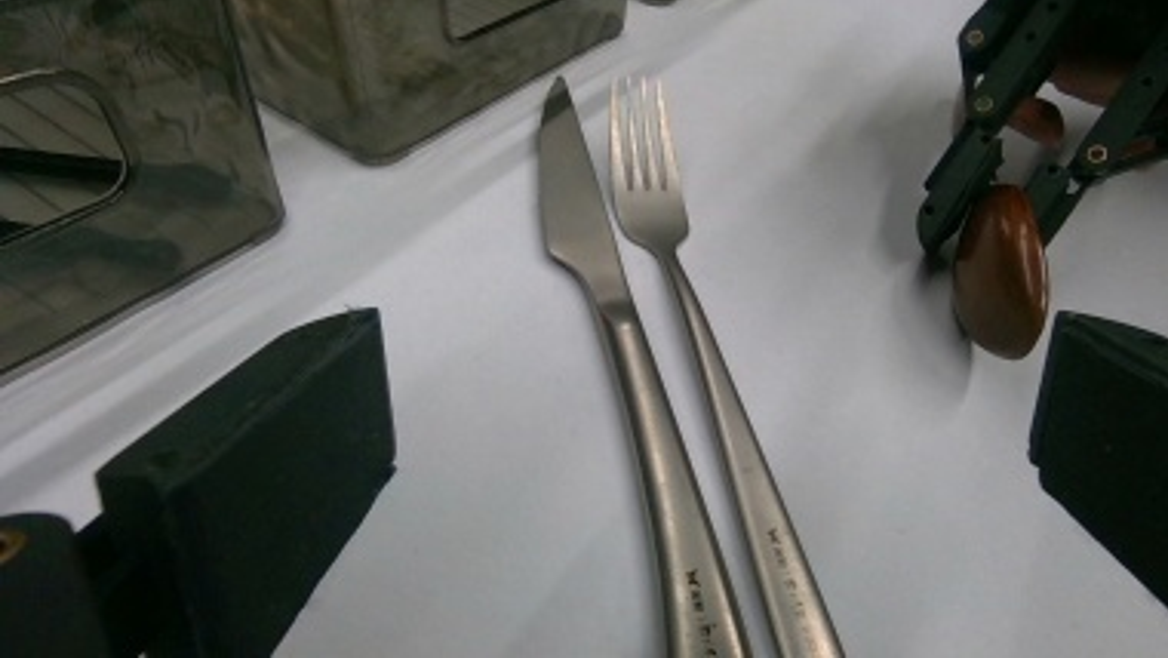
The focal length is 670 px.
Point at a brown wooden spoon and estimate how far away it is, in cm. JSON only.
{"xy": [1003, 275], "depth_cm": 18.0}
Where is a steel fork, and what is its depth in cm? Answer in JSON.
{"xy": [643, 167], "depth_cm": 24.1}
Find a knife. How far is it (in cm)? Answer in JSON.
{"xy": [699, 604], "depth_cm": 13.4}
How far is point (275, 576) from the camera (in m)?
0.063
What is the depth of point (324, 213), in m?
0.203
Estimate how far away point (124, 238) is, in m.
0.156
